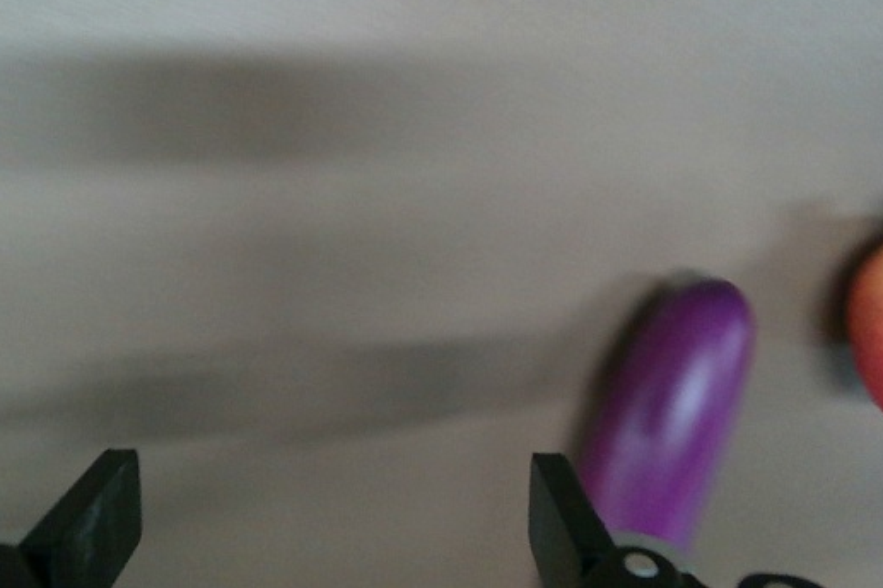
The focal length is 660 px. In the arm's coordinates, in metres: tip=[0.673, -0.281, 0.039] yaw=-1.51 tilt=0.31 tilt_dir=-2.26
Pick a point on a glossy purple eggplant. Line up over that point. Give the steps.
Glossy purple eggplant: pixel (660, 433)
Spot straight below the gripper: (313, 374)
Offset right in the image ~ 0.102 m
Offset up in the image ~ -0.018 m
Image right, in the arm's axes = (cos(yaw), sin(yaw)) = (cos(-1.51), sin(-1.51)) = (0.061, -0.998)
Image up, in the arm's axes = (-sin(yaw), cos(yaw)) = (0.998, 0.061)
Move = offset right * image right + offset up * image up = 0.102 * (0.061, -0.998) + (-0.018) * (0.998, 0.061) = (-0.012, -0.103) m
New position = tip + move = (0.673, -0.281) + (-0.012, -0.103) = (0.661, -0.384) m
Length of the move = sqrt((-0.012)**2 + (-0.103)**2) = 0.104 m
Lined up before moving (within 0.02 m)? 0.104 >= 0.02, so no
